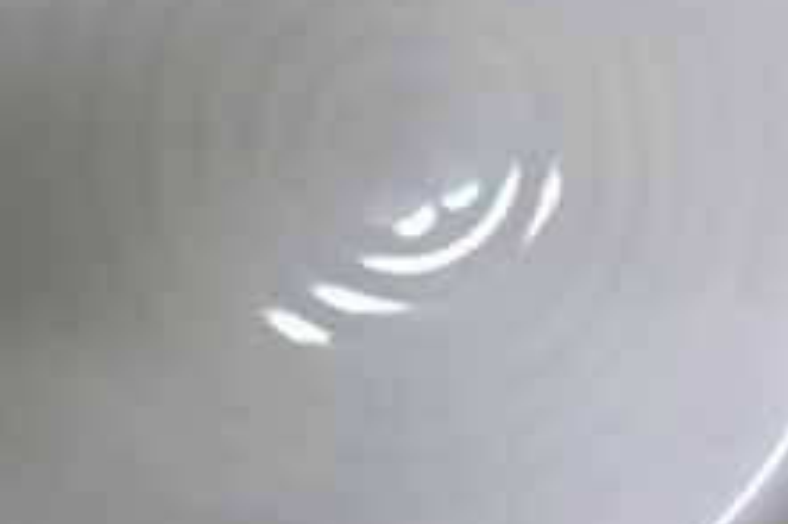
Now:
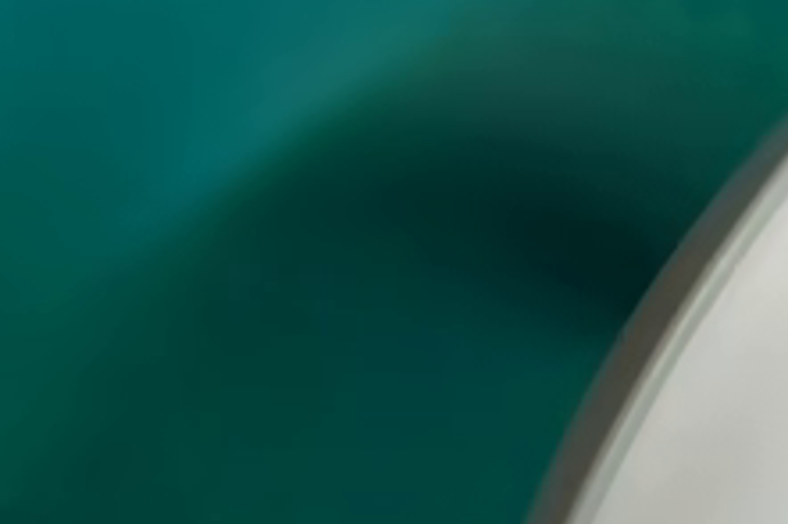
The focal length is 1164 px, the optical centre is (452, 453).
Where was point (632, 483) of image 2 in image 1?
moved
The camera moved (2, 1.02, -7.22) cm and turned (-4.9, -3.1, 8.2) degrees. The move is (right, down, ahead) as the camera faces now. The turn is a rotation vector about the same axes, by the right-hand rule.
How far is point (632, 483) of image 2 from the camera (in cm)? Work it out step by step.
In image 1: it moved, so can't triangulate
Estimated depth ~ 9.7 cm
